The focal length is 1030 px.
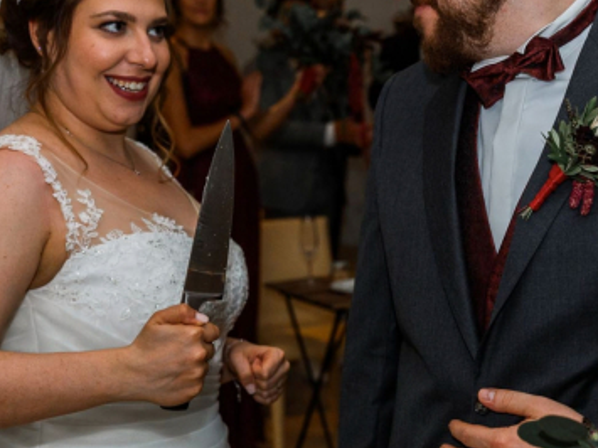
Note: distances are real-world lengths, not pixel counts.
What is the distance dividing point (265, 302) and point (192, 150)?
3.54ft

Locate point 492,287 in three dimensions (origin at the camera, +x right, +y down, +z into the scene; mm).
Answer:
(265, 86, 1397)

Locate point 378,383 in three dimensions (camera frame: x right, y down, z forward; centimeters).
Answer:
(13, 25, 164)

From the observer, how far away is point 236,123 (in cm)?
450

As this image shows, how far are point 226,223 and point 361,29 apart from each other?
3.33 m

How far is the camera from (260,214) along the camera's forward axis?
4580 millimetres

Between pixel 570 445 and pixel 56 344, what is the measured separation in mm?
909

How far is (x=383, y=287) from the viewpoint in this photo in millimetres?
1639

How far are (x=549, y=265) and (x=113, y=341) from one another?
0.76 m

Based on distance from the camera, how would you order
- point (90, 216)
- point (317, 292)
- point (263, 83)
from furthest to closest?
point (263, 83), point (317, 292), point (90, 216)

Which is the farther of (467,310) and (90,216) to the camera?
(90,216)

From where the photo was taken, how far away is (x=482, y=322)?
4.67 ft

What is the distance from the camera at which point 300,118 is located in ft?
17.0

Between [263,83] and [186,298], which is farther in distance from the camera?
[263,83]

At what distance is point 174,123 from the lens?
4178mm

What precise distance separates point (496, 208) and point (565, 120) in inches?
6.4

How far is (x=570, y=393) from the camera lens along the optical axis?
1.32m

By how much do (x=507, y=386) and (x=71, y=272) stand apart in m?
0.74

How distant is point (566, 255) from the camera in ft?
4.34

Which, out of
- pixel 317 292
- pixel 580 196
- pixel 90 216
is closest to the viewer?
pixel 580 196

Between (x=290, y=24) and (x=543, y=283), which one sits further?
(x=290, y=24)

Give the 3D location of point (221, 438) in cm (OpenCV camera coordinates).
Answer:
(-14, 39, 190)

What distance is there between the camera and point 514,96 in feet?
4.93
